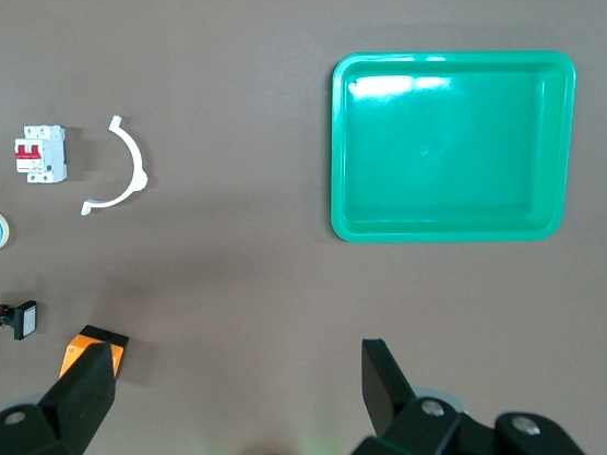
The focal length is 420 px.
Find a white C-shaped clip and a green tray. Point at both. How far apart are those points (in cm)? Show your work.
White C-shaped clip: pixel (138, 182), depth ≈ 60.3 cm
Green tray: pixel (451, 141), depth ≈ 60.8 cm
Difference across the image ≈ 45.4 cm
Depth difference = 60.8 - 60.3 = 0.5 cm
Total distance = √(difference across the image² + depth difference²) = √(45.4² + 0.5²) = 45.4 cm
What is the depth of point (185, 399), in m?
0.68
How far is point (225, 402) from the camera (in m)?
0.68
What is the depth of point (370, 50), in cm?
58.9
